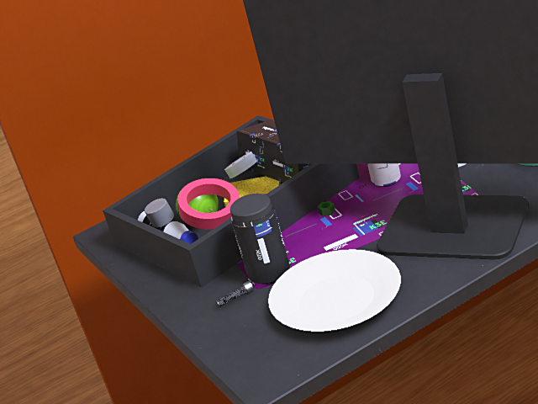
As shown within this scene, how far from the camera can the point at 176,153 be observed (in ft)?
7.516

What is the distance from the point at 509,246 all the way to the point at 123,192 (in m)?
0.917

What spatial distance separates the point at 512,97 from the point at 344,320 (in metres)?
0.409

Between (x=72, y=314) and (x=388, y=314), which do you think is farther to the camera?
(x=72, y=314)

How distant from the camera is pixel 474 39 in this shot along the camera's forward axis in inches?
60.48

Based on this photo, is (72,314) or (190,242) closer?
(190,242)

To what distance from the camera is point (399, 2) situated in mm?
1550

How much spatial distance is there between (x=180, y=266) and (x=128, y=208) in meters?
0.207

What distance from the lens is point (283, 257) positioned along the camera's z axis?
171.6cm

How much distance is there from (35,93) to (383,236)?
0.773 m

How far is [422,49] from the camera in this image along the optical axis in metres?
1.577

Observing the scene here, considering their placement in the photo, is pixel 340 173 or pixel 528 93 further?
pixel 340 173

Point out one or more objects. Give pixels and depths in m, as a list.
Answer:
- monitor [409, 104]: 1.607 m
- cylinder [159, 213]: 1.856 m

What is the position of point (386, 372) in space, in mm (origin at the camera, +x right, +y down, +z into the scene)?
(304, 442, 2782)

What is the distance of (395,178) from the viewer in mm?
1892

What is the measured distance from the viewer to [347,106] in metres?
1.684

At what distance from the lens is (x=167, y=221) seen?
186.7 cm

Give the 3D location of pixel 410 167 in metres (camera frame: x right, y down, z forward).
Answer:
(0.256, -0.061, 1.935)
